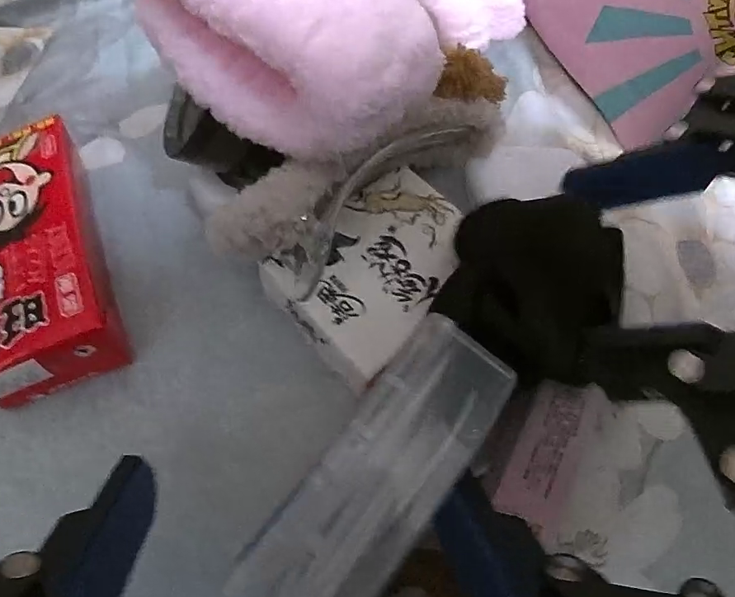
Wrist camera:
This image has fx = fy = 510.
Input: distance from camera to the red carton at (22,270) (m)?
Output: About 0.133 metres
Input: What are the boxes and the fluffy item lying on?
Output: A pale grey-blue patterned cloth
Input: Which object has the greater depth, the spot at pixel (10,315) or the spot at pixel (475,552)?
Output: The spot at pixel (10,315)
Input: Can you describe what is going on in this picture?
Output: A jumble of small items lies on a pale grey-blue patterned cloth, including a red box with a cartoon face, a white box with dark writing, a clear plastic item and something pink and fluffy. Black and dark blue robot gripper parts reach in from the right and the bottom edge.
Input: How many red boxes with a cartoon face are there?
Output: There is one.
Input: Please tell me the depth of the spot at pixel (609,255) as seen from the camera. Use m.
Output: About 0.136 metres
